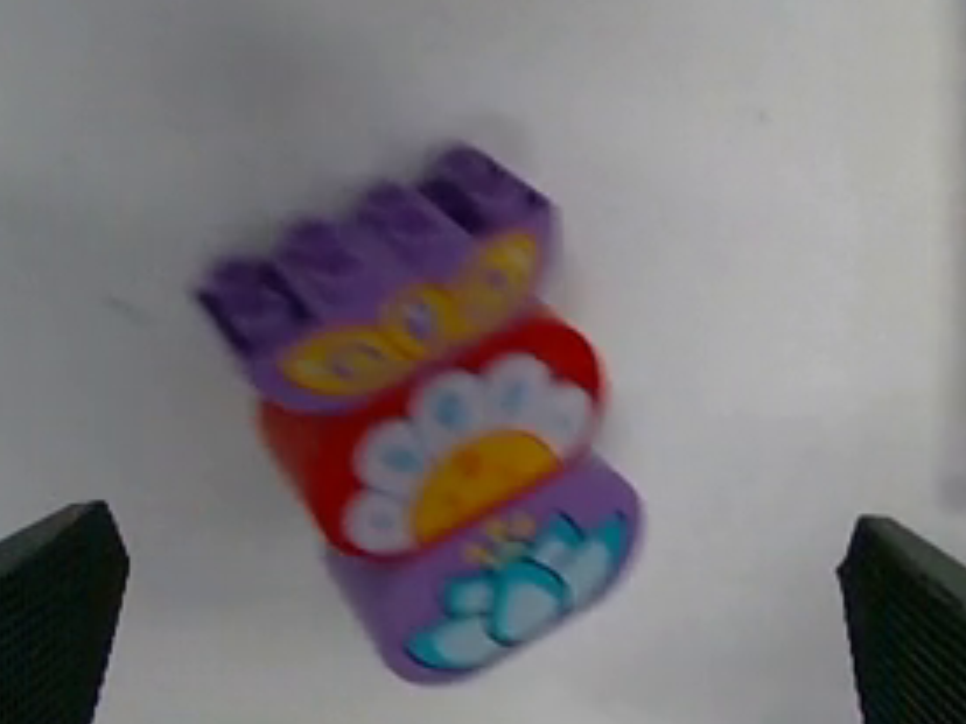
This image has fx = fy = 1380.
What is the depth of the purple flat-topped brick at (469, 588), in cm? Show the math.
True span ≈ 6.3 cm
Edge pixels: (366, 627), (637, 525)
Apparent span = √((637 − 366)² + (627 − 525)²) = 290 px
Distance = focal length × true span / apparent span = 1380 × 6.3 / 290 = 30.0 cm
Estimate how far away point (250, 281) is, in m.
0.252
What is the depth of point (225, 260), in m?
0.256
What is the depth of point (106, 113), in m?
0.234
